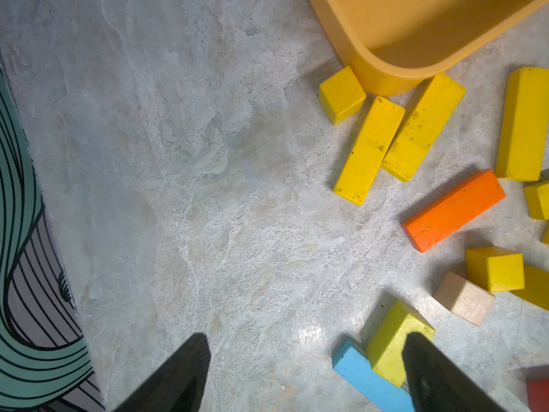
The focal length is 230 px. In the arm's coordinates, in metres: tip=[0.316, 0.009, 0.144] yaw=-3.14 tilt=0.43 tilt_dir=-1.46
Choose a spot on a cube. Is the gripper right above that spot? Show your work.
Cube: at (459, 295)
Where the gripper would land: (313, 258)
Gap right in the picture ≈ 0.125 m
Gap up in the picture ≈ -0.023 m
Picture right, in the arm's axes = (cos(yaw), sin(yaw)) = (cos(-3.14), sin(-3.14)) = (-1.000, -0.002)
Picture up, in the arm's axes = (-sin(yaw), cos(yaw)) = (0.002, -1.000)
Move = gap right × picture right + gap up × picture up = 0.125 × (-1.000, -0.002) + (-0.023) × (0.002, -1.000) = (-0.125, 0.023) m
Target = tip + move = (0.316, 0.009) + (-0.125, 0.023) = (0.191, 0.032) m
Length of the move = √((-0.125)² + 0.023²) = 0.127 m
Lined up (within 0.02 m)? 0.127 ≥ 0.02, so no
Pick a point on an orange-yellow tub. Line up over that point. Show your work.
Orange-yellow tub: at (400, 40)
Where the gripper would land: (313, 258)
Gap right in the picture ≈ 0.081 m
Gap up in the picture ≈ 0.192 m
Picture right, in the arm's axes = (cos(yaw), sin(yaw)) = (cos(-3.14), sin(-3.14)) = (-1.000, -0.002)
Picture up, in the arm's axes = (-sin(yaw), cos(yaw)) = (0.002, -1.000)
Move = gap right × picture right + gap up × picture up = 0.081 × (-1.000, -0.002) + 0.192 × (0.002, -1.000) = (-0.081, -0.192) m
Target = tip + move = (0.316, 0.009) + (-0.081, -0.192) = (0.235, -0.183) m
Length of the move = √((-0.081)² + (-0.192)²) = 0.208 m
Lined up to begin with (within 0.02 m)? 0.208 ≥ 0.02, so no
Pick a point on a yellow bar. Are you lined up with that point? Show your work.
Yellow bar: at (420, 129)
Where the gripper would land: (313, 258)
Gap right in the picture ≈ 0.096 m
Gap up in the picture ≈ 0.112 m
Picture right, in the arm's axes = (cos(yaw), sin(yaw)) = (cos(-3.14), sin(-3.14)) = (-1.000, -0.002)
Picture up, in the arm's axes = (-sin(yaw), cos(yaw)) = (0.002, -1.000)
Move = gap right × picture right + gap up × picture up = 0.096 × (-1.000, -0.002) + 0.112 × (0.002, -1.000) = (-0.096, -0.112) m
Target = tip + move = (0.316, 0.009) + (-0.096, -0.112) = (0.220, -0.103) m
Length of the move = √((-0.096)² + (-0.112)²) = 0.148 m
Lined up (within 0.02 m)? 0.148 ≥ 0.02, so no
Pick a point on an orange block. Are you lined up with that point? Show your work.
Orange block: at (478, 193)
Where the gripper would land: (313, 258)
Gap right in the picture ≈ 0.148 m
Gap up in the picture ≈ 0.058 m
Picture right, in the arm's axes = (cos(yaw), sin(yaw)) = (cos(-3.14), sin(-3.14)) = (-1.000, -0.002)
Picture up, in the arm's axes = (-sin(yaw), cos(yaw)) = (0.002, -1.000)
Move = gap right × picture right + gap up × picture up = 0.148 × (-1.000, -0.002) + 0.058 × (0.002, -1.000) = (-0.148, -0.058) m
Target = tip + move = (0.316, 0.009) + (-0.148, -0.058) = (0.168, -0.049) m
Length of the move = √((-0.148)² + (-0.058)²) = 0.159 m
Lined up (within 0.02 m)? 0.159 ≥ 0.02, so no
